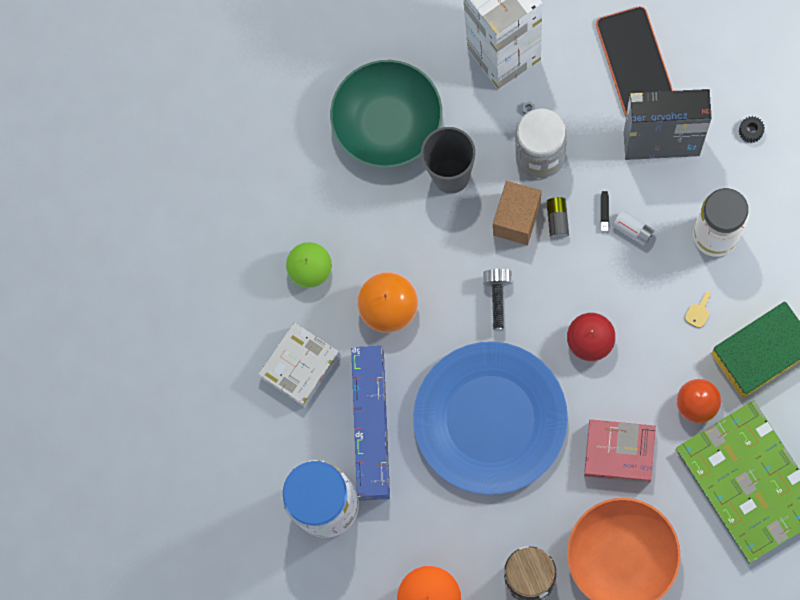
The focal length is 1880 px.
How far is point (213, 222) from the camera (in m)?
2.531
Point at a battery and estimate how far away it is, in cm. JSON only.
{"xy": [557, 217], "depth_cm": 247.5}
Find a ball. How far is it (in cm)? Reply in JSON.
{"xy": [698, 400], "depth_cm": 238.2}
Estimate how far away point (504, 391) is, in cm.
245.3
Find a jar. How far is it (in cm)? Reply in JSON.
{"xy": [540, 143], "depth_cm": 240.6}
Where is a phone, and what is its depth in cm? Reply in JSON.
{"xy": [632, 53], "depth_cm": 253.3}
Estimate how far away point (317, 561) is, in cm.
242.7
